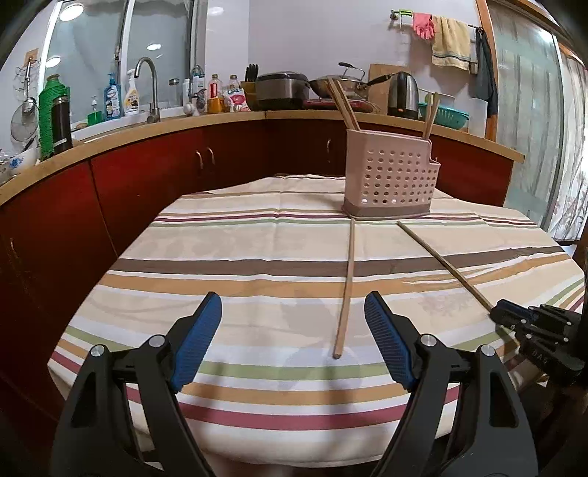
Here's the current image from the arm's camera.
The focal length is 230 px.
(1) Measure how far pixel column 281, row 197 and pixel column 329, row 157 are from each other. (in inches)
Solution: 21.6
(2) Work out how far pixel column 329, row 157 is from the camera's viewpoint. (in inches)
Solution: 35.7
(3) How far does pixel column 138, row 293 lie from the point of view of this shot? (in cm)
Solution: 21.6
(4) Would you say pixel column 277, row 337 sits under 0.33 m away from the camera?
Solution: Yes.
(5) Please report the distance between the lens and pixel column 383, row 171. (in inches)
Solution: 13.1
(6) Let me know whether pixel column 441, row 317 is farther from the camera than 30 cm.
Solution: No.
